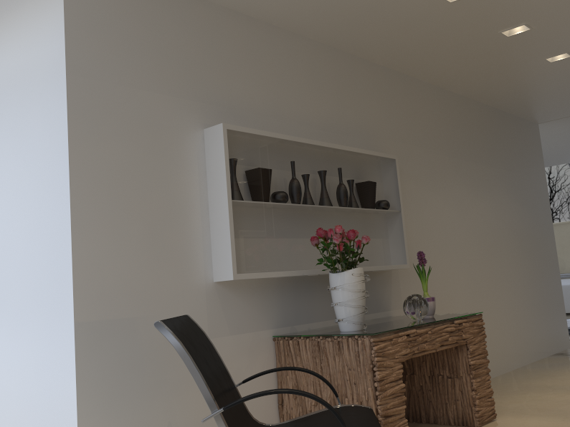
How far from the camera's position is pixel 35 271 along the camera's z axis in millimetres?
3349

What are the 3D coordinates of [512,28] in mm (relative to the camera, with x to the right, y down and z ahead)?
(1778, -1450, 4878)

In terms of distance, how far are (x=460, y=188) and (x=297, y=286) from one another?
107 inches

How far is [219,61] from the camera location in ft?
13.3

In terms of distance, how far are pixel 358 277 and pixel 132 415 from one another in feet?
4.87

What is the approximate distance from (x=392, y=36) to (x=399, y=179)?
1.13 meters

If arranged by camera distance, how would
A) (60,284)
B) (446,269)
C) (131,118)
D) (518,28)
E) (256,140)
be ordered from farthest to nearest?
1. (446,269)
2. (518,28)
3. (256,140)
4. (131,118)
5. (60,284)

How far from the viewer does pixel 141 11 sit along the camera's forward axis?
11.9ft

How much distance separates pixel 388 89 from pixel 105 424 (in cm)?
367

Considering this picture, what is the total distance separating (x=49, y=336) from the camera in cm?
322

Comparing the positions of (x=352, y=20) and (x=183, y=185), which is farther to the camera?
(x=352, y=20)

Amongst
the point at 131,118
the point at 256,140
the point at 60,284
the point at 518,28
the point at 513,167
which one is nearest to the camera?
the point at 60,284

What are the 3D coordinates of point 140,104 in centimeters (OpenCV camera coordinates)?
(-80, -60, 354)

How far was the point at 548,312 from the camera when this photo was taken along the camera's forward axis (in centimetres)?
755

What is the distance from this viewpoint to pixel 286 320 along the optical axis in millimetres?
4165

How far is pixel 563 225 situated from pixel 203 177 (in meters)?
11.3

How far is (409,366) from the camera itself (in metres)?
4.68

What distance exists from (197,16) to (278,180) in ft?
3.75

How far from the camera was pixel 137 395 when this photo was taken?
3.28 metres

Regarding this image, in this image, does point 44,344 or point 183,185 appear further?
point 183,185

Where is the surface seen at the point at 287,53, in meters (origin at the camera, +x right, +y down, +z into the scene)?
(0.02, -1.16, 4.57)

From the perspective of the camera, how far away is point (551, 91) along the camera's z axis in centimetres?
676

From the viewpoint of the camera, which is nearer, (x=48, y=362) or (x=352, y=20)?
(x=48, y=362)
